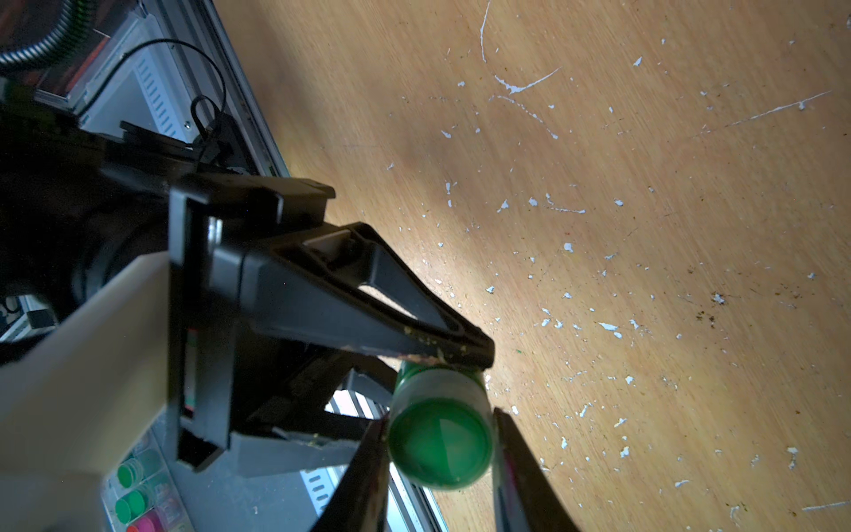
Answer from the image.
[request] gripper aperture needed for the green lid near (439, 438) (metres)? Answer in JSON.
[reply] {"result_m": 0.029}
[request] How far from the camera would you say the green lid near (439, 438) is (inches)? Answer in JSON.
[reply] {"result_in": 3.2}
